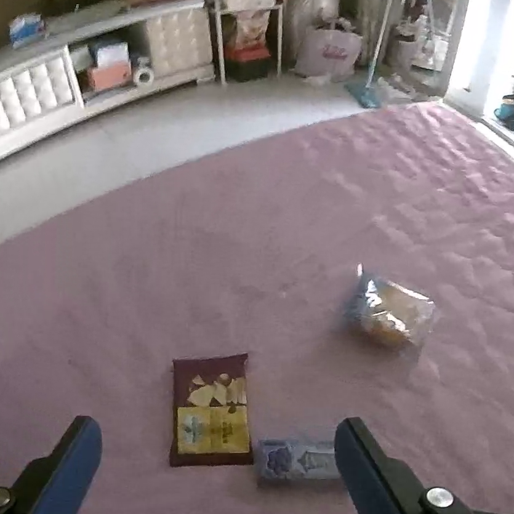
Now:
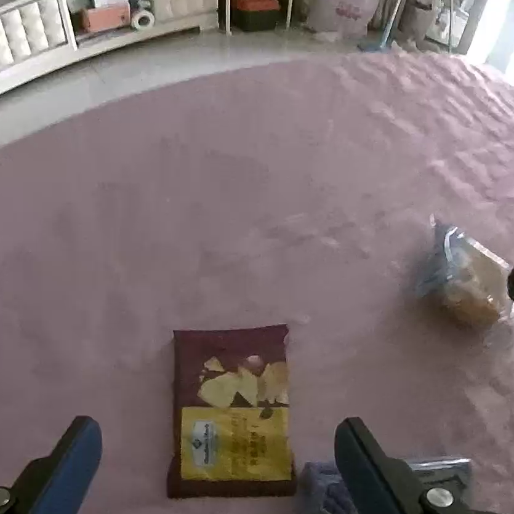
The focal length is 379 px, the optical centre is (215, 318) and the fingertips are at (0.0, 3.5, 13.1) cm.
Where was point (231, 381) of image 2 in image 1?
[209, 390]
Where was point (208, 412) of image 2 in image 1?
[194, 409]
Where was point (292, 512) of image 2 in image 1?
[253, 474]
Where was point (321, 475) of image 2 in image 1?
[265, 446]
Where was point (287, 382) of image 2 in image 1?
[246, 390]
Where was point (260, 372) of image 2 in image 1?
[228, 384]
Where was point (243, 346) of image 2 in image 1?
[217, 368]
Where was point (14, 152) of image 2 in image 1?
[37, 218]
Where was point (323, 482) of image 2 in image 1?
[266, 450]
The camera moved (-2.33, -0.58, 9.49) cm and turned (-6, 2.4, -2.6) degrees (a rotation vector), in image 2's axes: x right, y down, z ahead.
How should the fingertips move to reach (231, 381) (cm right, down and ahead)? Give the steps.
Same point in image 1: (209, 390)
Lens distortion: small
Corrected for the turn = (209, 390) rotated by (6, -2.4, 2.6) degrees = (191, 349)
Disparity in x = 191 - 231 = -40 px
Pixels from centre = 191 - 215 = -24 px
Depth = (focal length × move right - pixels from centre × move ahead) / disparity = (379 × (-2.33) - (-24) × 9.49) / (-40) = (-883.07 - (-227.76)) / (-40) = -655.31 / (-40) = 16.4 cm
Right of the camera = (x - centre x) × depth / focal length = (231 - 215) × 16.4 / 379 = 0.7 cm
Down from the camera = (y - centre y) × depth / focal length = (381 - 318) × 16.4 / 379 = 2.7 cm
From the fingertips = (right, down, depth) - fingertips = (0.7, 2.7, 16.4) - (0.0, 3.5, 13.1) = (0.7, -0.8, 3.3) cm
Is that point where the fingertips would close? no
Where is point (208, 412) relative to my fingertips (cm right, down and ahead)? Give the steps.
Same point in image 1: (194, 409)
Lens distortion: small
Corrected for the turn = (194, 409) rotated by (6, -2.4, 2.6) degrees = (175, 367)
Disparity in y = 367 - 412 = -45 px
Pixels from centre = 367 - 318 = 49 px
Depth = (focal length × move down - pixels from centre × move ahead) / disparity = (379 × (-0.58) - 49 × 9.49) / (-45) = (-219.82 - 465.01) / (-45) = -684.83 / (-45) = 15.2 cm
Right of the camera = (x - centre x) × depth / focal length = (208 - 215) × 15.2 / 379 = -0.3 cm
Down from the camera = (y - centre y) × depth / focal length = (412 - 318) × 15.2 / 379 = 3.8 cm
From the fingertips = (right, down, depth) - fingertips = (-0.3, 3.8, 15.2) - (0.0, 3.5, 13.1) = (-0.3, 0.3, 2.1) cm
Is that point where the fingertips would close? no
